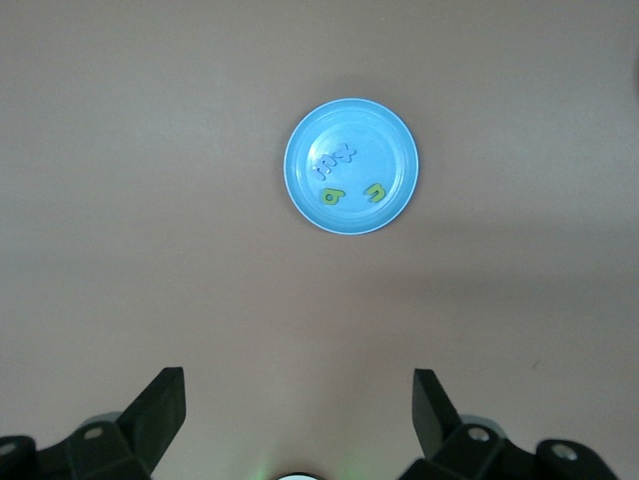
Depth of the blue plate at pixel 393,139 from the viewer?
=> about 58 cm
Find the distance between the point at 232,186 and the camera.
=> about 61 cm
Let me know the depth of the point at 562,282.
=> about 62 cm
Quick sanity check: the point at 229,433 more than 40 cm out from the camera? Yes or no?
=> yes
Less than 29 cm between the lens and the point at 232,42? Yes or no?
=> no
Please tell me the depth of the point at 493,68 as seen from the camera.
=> about 57 cm
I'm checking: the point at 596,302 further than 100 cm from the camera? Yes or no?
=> no
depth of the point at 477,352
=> about 65 cm
